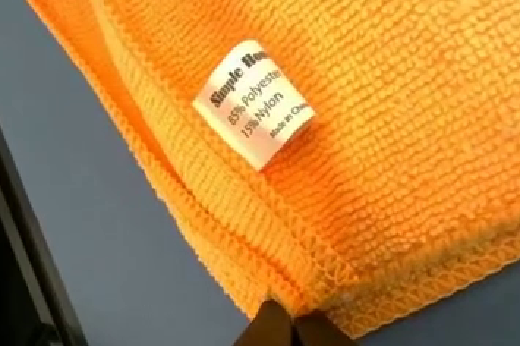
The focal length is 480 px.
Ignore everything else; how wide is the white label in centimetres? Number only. 2.3
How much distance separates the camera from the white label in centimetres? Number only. 10.6
